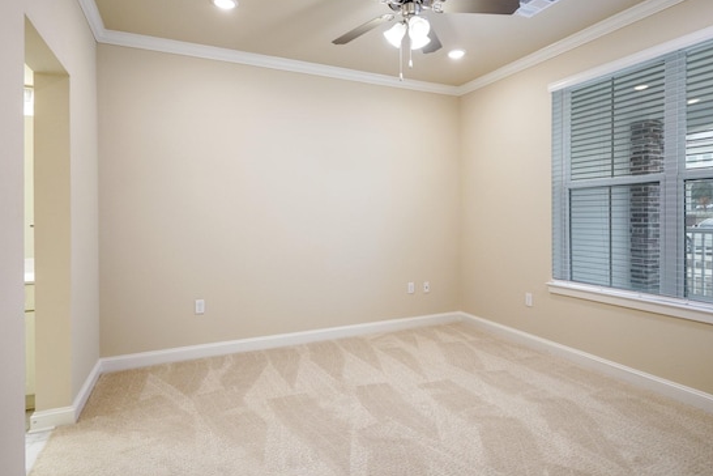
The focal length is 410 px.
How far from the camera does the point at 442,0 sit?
224 centimetres

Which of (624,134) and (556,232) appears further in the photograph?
(556,232)

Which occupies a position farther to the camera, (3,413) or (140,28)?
(140,28)

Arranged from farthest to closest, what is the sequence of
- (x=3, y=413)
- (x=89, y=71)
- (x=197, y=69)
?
(x=197, y=69) > (x=89, y=71) > (x=3, y=413)

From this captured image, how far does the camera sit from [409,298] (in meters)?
4.64

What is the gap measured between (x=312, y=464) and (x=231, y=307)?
202 centimetres

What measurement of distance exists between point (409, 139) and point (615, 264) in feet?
7.92

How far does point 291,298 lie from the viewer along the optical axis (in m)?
4.09

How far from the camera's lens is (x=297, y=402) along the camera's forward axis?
9.42 feet

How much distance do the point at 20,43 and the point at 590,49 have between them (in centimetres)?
378

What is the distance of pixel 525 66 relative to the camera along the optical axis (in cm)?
385

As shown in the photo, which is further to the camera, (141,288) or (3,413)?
(141,288)

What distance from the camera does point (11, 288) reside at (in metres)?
1.71

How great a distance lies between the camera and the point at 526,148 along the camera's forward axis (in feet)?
12.8

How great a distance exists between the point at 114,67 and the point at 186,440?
2931mm

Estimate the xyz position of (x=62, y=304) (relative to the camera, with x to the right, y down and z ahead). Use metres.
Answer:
(-1.80, 0.40, 2.56)

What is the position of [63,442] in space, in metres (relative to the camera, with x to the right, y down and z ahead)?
(-1.67, 1.17, 2.42)

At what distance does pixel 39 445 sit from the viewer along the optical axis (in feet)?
7.87

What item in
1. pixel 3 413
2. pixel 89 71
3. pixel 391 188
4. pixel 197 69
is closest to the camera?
pixel 3 413

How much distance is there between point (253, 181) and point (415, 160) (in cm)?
185

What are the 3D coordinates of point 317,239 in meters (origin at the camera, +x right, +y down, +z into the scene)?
(-0.39, 0.02, 4.17)

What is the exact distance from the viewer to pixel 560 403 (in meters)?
2.76

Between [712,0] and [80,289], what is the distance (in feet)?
15.0
